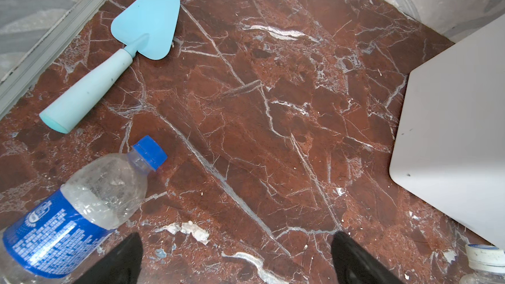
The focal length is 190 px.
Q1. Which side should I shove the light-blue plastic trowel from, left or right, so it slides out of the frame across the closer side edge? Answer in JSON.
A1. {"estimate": "right"}

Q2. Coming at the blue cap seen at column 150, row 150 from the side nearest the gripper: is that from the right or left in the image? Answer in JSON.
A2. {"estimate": "right"}

